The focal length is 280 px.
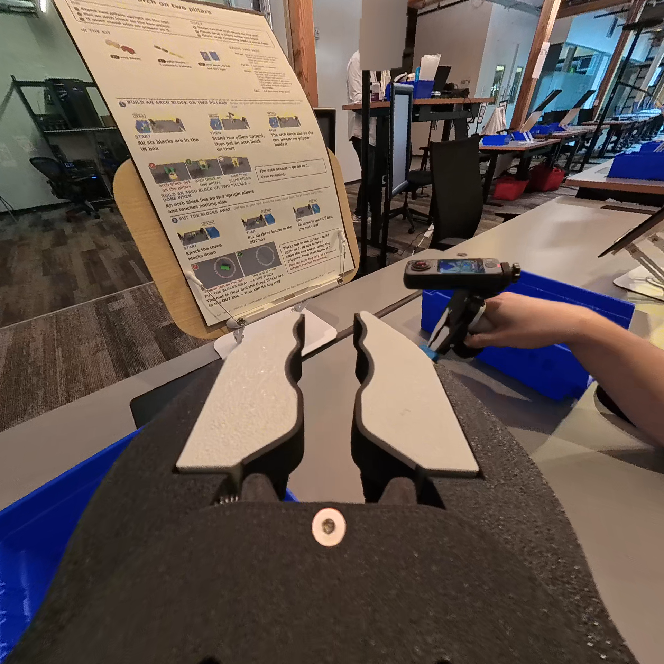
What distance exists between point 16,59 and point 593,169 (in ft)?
23.16

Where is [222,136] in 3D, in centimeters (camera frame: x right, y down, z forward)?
(-14.8, -26.4, 37.7)

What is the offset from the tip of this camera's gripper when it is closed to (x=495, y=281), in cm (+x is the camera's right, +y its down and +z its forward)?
(19.2, -5.1, 18.3)

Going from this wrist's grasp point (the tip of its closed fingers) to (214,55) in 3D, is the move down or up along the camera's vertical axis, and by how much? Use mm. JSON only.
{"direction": "up", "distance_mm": 376}

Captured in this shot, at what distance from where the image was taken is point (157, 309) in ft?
6.95

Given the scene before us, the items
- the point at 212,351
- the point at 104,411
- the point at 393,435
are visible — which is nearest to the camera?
the point at 393,435

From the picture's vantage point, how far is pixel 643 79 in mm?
4584

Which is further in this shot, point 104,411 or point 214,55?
point 104,411

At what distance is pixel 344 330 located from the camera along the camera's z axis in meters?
0.61

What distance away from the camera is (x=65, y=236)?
3742 millimetres

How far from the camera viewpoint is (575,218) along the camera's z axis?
127.7 cm

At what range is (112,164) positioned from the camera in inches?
191.45

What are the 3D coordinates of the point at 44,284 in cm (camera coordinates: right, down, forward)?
(-263.9, -43.4, 255.9)

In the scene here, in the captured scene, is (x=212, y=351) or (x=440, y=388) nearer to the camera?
(x=440, y=388)

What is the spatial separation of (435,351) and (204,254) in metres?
0.36

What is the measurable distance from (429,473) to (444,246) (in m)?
1.37

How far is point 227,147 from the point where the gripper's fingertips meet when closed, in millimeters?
368

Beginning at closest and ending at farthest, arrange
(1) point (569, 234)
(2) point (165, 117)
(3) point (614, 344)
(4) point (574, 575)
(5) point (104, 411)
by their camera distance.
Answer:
(4) point (574, 575) < (3) point (614, 344) < (2) point (165, 117) < (5) point (104, 411) < (1) point (569, 234)

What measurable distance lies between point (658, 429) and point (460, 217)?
1.38 m

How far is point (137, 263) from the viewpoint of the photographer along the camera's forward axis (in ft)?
9.40

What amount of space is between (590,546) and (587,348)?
0.700ft

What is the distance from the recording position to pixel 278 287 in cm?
44.3

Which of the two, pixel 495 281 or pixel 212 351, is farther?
pixel 212 351

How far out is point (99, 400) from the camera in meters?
0.48

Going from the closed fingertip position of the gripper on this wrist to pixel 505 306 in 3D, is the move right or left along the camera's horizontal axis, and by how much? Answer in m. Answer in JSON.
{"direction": "right", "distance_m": 0.222}

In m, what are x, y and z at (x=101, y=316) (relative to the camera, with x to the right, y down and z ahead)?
(-1.705, -0.111, 2.060)

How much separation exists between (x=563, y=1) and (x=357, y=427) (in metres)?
8.74
